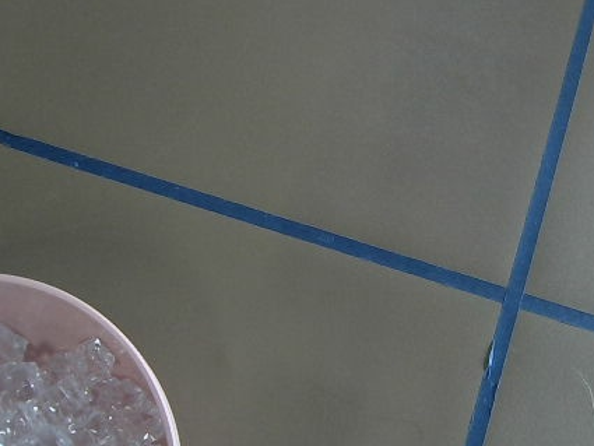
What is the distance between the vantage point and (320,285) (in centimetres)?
39.8

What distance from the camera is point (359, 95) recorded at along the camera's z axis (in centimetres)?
42.6

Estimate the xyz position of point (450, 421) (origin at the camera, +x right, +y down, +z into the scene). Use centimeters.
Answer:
(9.0, 11.7, 37.3)

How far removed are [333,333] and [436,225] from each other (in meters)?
0.09

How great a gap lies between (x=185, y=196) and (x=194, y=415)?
0.14 m

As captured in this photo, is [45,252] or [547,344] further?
[45,252]

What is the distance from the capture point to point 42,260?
0.41m

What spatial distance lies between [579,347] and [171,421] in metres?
0.24

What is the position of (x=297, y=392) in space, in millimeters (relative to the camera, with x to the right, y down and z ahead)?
(0, 100, 384)

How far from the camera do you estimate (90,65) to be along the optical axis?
445mm

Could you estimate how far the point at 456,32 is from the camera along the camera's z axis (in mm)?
433

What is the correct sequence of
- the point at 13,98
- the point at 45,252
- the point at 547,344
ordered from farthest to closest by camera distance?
the point at 13,98 > the point at 45,252 > the point at 547,344

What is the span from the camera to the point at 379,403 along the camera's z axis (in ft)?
1.24

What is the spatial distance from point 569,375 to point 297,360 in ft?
0.54

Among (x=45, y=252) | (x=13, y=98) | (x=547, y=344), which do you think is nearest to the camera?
(x=547, y=344)

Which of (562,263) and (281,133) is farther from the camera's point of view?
(281,133)

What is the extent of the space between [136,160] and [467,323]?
0.23 meters

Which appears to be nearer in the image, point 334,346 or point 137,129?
point 334,346

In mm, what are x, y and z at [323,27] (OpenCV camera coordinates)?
(18, -133, 440)

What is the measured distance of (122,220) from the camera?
0.42 metres

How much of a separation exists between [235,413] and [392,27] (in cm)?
27.0

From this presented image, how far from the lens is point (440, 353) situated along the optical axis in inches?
15.07

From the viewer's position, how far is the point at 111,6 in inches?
17.90
